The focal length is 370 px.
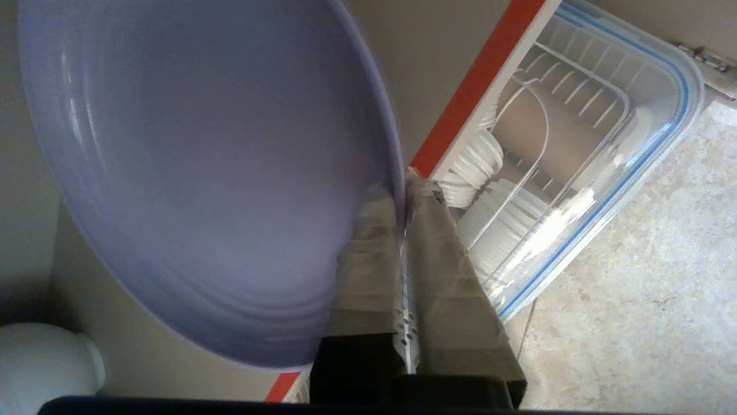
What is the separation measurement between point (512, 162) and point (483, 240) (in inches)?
3.09

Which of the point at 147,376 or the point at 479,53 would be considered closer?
the point at 479,53

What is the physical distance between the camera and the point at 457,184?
0.362 meters

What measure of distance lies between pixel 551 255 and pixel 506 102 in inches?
6.30

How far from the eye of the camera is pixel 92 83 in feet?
0.521

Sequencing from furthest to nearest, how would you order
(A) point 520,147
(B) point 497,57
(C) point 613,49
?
(A) point 520,147
(C) point 613,49
(B) point 497,57

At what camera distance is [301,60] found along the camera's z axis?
130 millimetres

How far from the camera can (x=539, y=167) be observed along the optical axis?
32.9cm

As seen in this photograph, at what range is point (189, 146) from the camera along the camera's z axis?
0.556 feet

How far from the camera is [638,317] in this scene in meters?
0.548

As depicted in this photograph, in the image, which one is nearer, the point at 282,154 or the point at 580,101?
the point at 282,154

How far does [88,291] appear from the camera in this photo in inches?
12.80

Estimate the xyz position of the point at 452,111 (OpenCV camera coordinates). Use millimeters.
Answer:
(30, -36, 133)

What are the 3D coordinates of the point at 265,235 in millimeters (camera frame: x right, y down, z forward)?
(-49, 11, 172)

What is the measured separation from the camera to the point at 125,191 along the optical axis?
178 millimetres

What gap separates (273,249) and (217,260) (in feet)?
0.106

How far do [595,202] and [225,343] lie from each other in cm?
27.5
